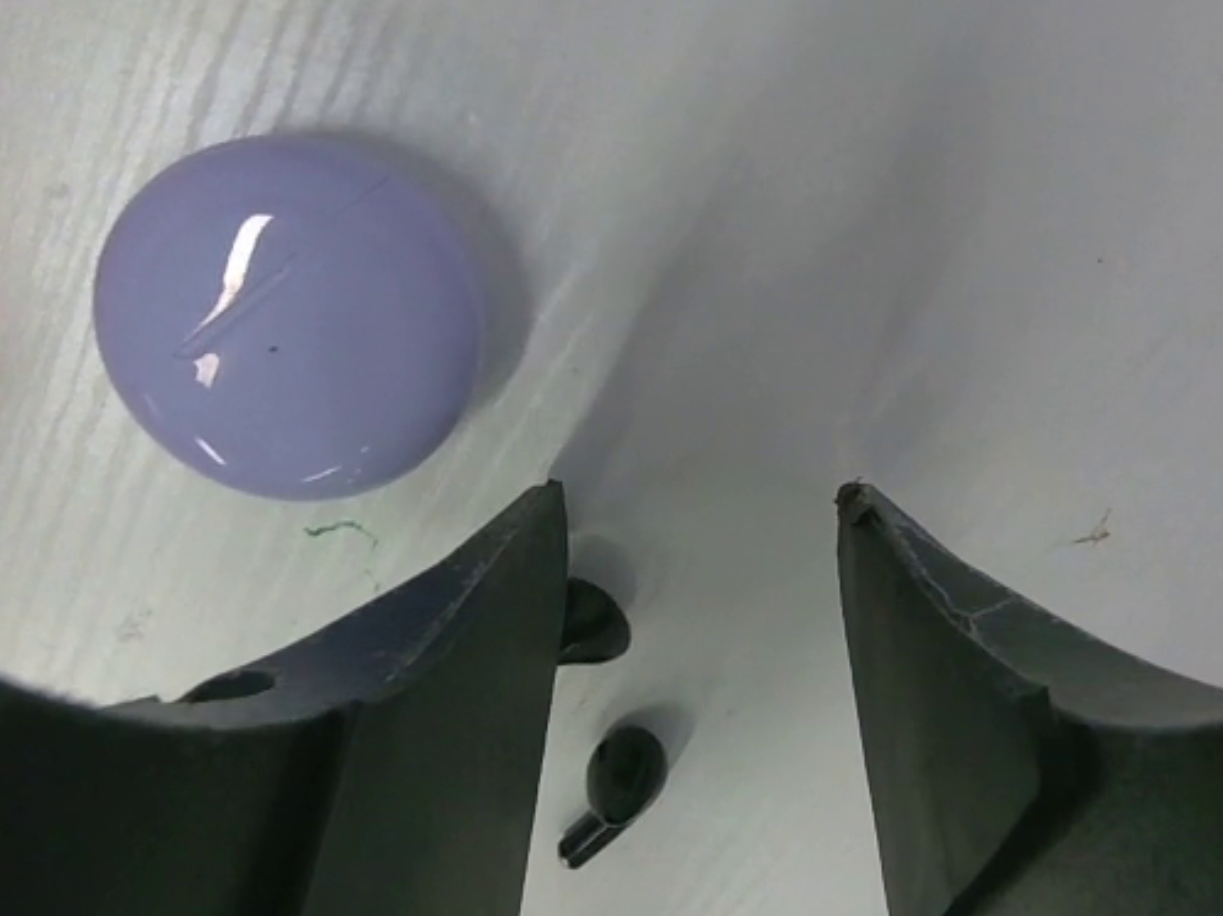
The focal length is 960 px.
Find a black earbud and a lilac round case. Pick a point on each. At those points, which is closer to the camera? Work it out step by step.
Black earbud: pixel (629, 769), depth: about 16.0 cm
Lilac round case: pixel (286, 293), depth: about 11.9 cm
Comparison: 11.9 < 16.0
Answer: lilac round case
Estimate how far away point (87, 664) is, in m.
0.155
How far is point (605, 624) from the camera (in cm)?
15.7
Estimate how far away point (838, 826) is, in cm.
18.0
